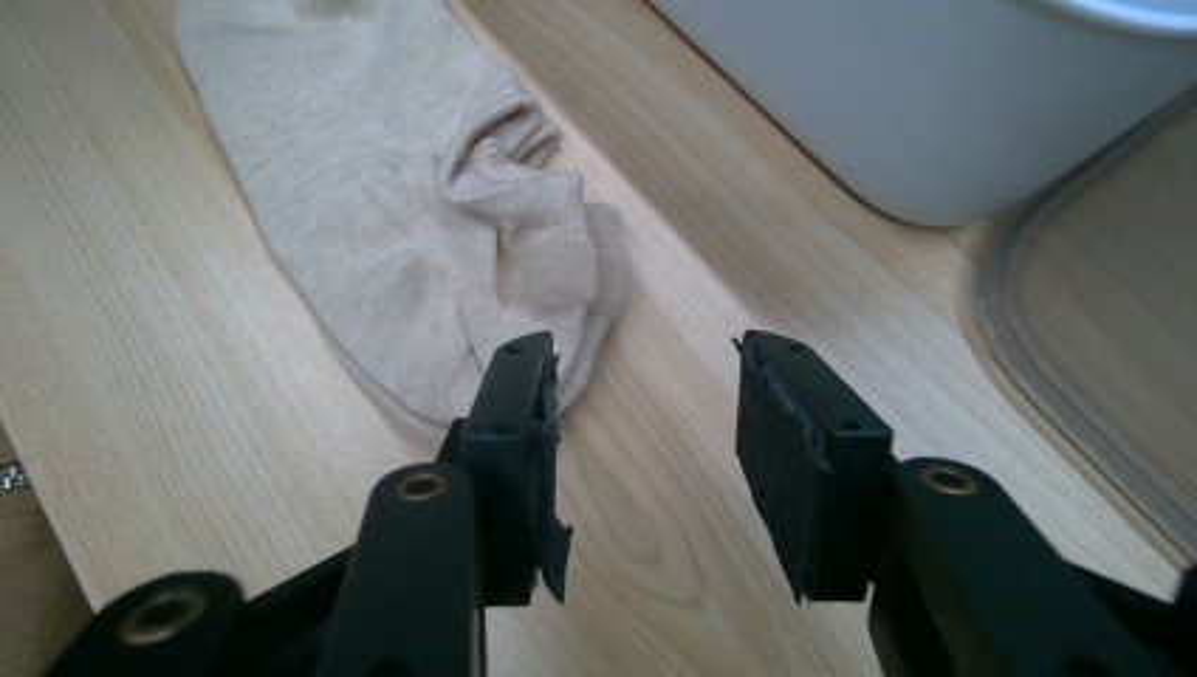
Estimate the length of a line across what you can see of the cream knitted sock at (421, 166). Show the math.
Actual size: about 8.4 cm
Edges: (286, 266), (523, 92)
Size in pixels = sqrt((523 - 286)^2 + (266 - 92)^2) = 294 px
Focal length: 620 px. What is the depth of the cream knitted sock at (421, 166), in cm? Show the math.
Distance = focal length * actual size / size in pixels = 620 * 8.4 / 294 = 17.7 cm
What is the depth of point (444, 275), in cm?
16.9
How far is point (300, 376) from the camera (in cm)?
16.4
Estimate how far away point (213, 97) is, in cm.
18.7
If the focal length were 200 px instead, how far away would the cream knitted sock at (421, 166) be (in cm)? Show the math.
Distance = focal length * actual size / size in pixels = 200 * 8.4 / 294 = 5.7 cm
